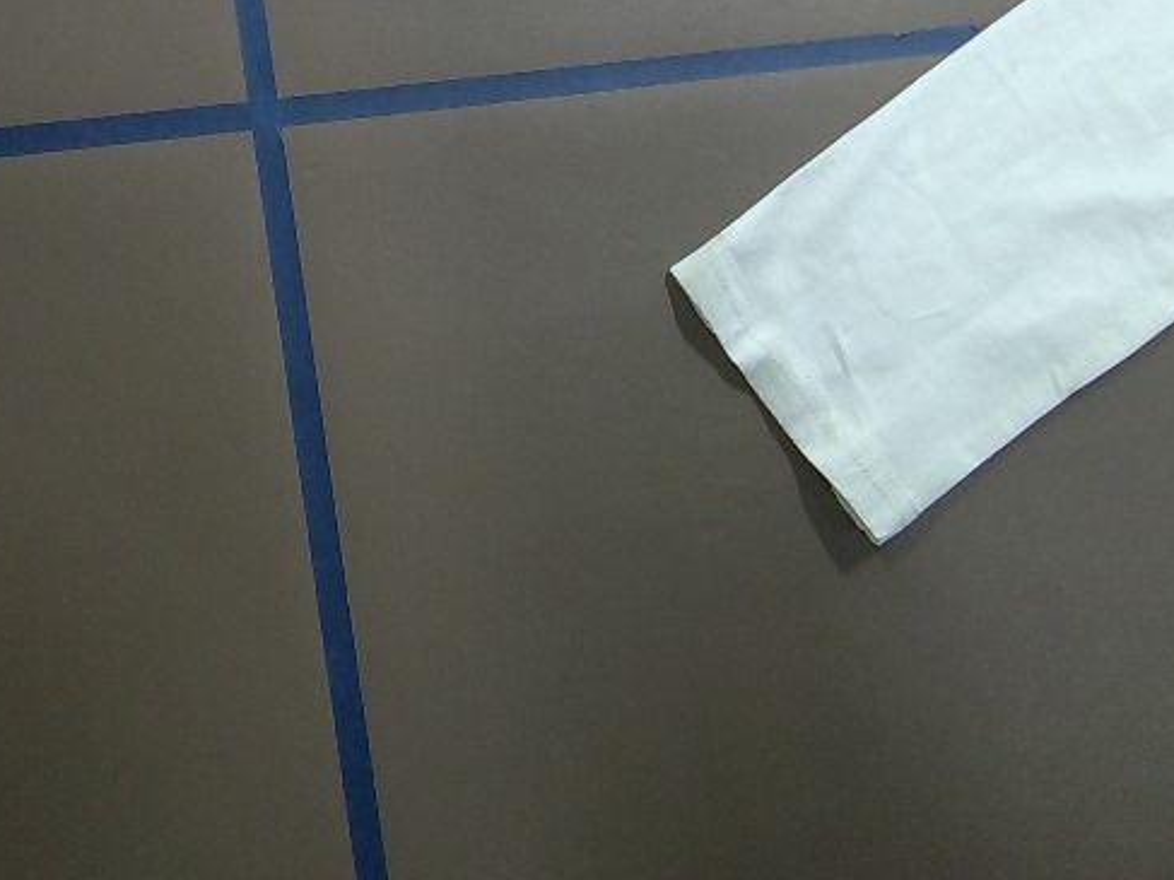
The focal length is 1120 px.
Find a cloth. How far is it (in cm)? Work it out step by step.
Location: (994, 239)
Edge pixels: (928, 72), (1136, 346)
Size in the image = √((1136 − 928)² + (346 − 72)²) = 344 px
Real size ≈ 12.6 cm
Distance from the camera = focal length × real size ÷ size in the image = 1120 × 12.6 ÷ 344 = 41.0 cm
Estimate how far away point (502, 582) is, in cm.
36.7
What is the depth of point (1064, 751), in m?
0.388
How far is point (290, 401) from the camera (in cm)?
36.4
